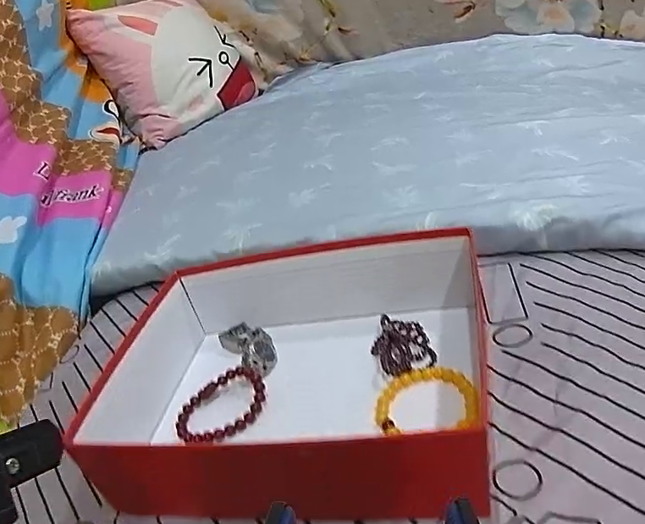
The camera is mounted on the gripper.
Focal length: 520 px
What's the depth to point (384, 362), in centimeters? about 33.2 centimeters
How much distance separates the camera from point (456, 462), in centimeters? about 20.3 centimeters
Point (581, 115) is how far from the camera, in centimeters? about 61.8 centimeters
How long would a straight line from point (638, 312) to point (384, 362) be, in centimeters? about 18.3 centimeters
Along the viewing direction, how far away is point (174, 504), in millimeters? about 261 millimeters
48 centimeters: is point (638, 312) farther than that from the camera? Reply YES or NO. NO
